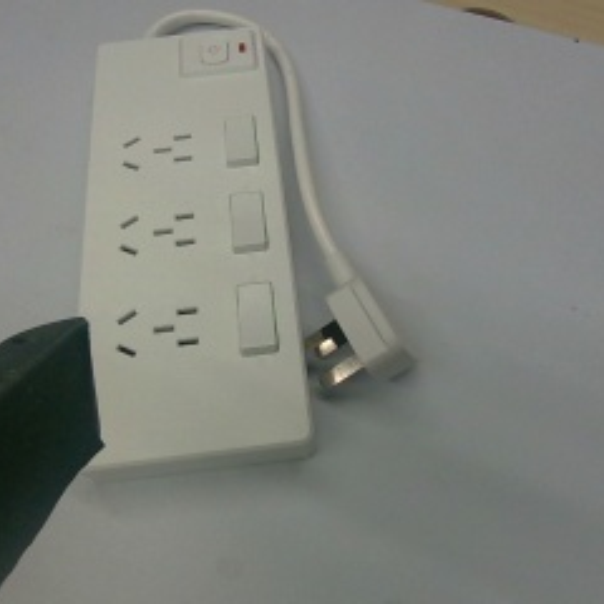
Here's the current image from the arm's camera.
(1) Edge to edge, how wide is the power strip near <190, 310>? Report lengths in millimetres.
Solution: 83 millimetres
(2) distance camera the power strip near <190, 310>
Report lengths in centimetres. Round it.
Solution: 21 centimetres
